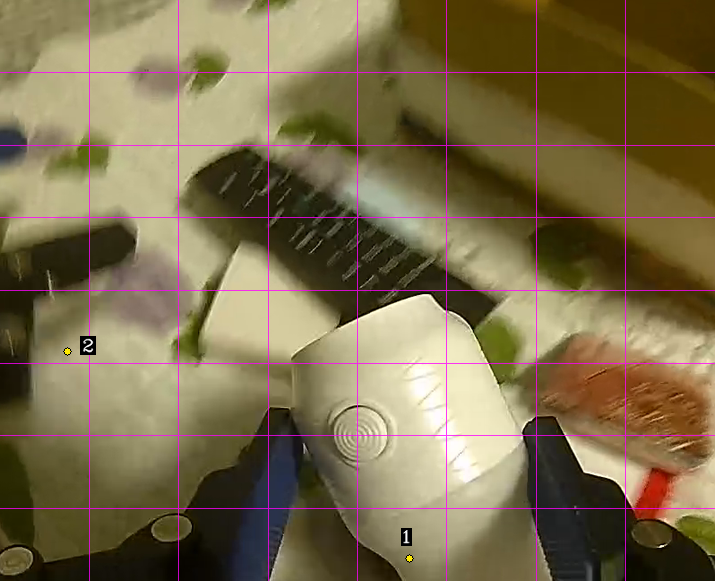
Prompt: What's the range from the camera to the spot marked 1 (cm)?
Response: 10.3 cm

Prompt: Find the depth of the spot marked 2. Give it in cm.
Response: 20.0 cm

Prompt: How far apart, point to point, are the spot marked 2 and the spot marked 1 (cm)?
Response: 16.2 cm

